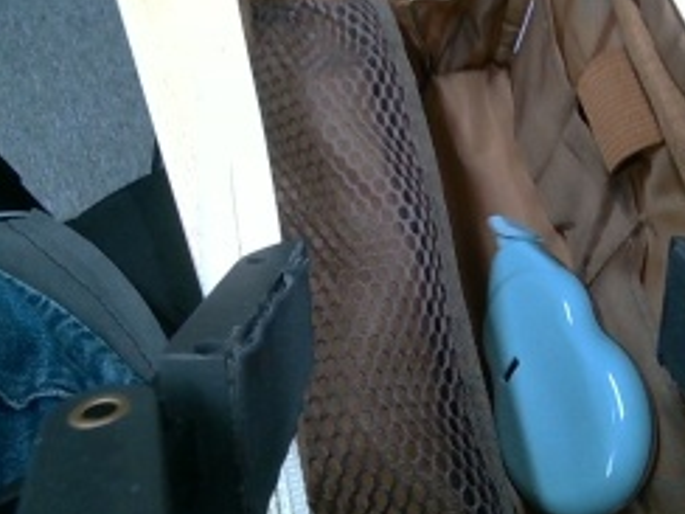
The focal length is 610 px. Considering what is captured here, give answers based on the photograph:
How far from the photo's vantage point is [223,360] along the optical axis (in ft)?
0.22

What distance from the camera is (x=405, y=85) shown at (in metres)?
0.17

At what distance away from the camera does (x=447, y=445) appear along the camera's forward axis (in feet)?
0.45

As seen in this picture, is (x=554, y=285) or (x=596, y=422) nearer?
(x=596, y=422)

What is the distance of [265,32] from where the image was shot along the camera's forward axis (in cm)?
16.6

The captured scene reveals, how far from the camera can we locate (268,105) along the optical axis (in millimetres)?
159

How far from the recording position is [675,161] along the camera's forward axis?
0.11 metres

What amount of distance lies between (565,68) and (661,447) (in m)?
0.10

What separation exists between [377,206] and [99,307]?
0.21m

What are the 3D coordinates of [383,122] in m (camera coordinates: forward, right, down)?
(0.161, 0.011, -0.036)

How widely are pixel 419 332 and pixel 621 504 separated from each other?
0.07m

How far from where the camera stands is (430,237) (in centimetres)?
15.6

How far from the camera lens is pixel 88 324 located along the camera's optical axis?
31.4cm

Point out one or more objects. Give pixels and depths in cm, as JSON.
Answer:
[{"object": "pouch", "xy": [386, 223], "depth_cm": 15.2}, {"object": "blue case", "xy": [562, 383], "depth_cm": 15.7}]

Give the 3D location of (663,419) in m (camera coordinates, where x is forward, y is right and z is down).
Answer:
(0.142, 0.080, 0.041)

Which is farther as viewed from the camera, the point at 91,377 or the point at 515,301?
the point at 91,377

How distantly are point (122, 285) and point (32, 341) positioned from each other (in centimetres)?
5.8

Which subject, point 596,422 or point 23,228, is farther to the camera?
point 23,228
